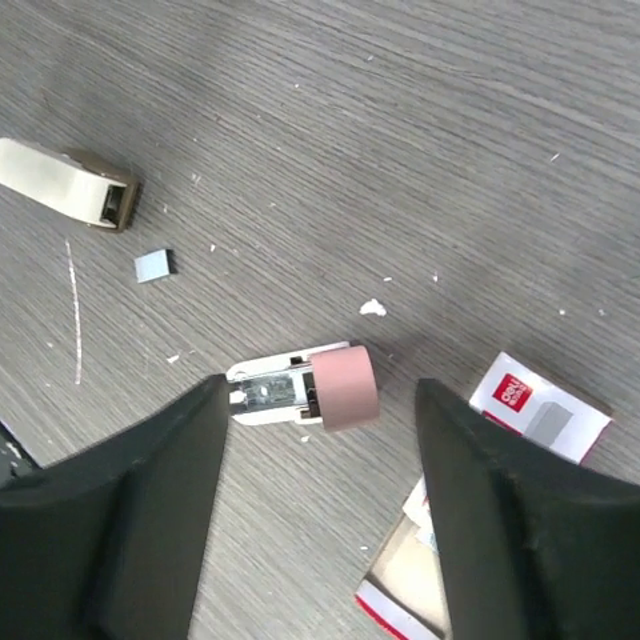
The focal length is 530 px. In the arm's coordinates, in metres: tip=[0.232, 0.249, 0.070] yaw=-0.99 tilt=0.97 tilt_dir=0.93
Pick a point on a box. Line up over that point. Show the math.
Box: at (399, 592)
Where the gripper would land: (373, 377)
Offset right in the image: about 0.001 m
Offset up in the image: about -0.086 m
Image right, in the arm's axes = (cos(yaw), sin(yaw)) = (cos(-0.99), sin(-0.99)) = (0.549, -0.836)
Image up, in the arm's axes = (-sin(yaw), cos(yaw)) = (0.836, 0.549)
Move = offset right * image right + offset up * image up = 0.001 * (0.549, -0.836) + (-0.086) * (0.836, 0.549) = (-0.071, -0.048) m
Target = tip + move = (0.232, 0.249) + (-0.071, -0.048) = (0.161, 0.201) m
Distance to move = sqrt((-0.071)^2 + (-0.048)^2) = 0.086 m
Lined up already (within 0.02 m)? 0.086 >= 0.02, so no
